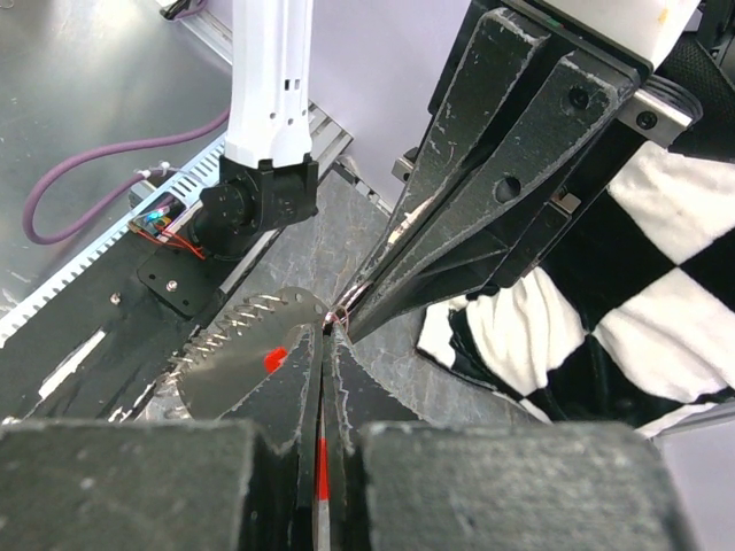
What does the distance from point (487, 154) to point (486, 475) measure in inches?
6.14

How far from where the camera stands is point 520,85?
16.5 cm

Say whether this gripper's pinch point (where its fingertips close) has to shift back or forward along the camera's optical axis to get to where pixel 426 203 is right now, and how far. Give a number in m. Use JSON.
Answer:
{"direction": "forward", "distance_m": 0.027}

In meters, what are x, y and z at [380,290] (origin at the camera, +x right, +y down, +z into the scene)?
(0.004, 0.006, 0.179)

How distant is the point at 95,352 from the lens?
0.404 m

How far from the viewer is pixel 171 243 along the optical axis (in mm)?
480

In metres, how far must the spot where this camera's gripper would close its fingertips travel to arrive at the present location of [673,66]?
0.174

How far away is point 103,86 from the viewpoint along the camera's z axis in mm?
533

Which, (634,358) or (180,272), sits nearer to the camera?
(180,272)

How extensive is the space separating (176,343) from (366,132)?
0.445m

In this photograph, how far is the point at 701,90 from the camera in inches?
7.97

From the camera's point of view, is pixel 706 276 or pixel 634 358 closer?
pixel 706 276

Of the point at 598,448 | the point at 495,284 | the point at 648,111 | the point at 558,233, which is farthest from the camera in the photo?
the point at 495,284

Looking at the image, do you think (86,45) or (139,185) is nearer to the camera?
(139,185)

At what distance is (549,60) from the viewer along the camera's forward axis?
0.161 metres

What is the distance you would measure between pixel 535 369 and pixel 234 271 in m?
0.373

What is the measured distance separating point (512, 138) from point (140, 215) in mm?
411

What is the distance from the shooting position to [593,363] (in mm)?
590

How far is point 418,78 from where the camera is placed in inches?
26.32

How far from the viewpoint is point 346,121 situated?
0.748 metres

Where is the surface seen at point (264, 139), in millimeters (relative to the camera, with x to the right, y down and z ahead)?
(-83, -109, 392)

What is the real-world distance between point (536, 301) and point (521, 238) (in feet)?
1.417

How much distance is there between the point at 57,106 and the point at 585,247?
0.582 metres

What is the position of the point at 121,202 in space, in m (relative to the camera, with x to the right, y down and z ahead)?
(-0.249, -0.074, 0.482)

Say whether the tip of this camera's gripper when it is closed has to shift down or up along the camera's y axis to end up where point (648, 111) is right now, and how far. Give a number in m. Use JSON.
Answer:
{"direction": "up", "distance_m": 0.068}

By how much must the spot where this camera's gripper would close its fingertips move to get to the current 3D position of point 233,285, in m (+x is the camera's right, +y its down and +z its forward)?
(-0.129, -0.007, 0.368)

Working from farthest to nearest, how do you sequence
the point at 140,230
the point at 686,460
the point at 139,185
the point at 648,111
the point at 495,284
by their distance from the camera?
1. the point at 686,460
2. the point at 139,185
3. the point at 140,230
4. the point at 495,284
5. the point at 648,111
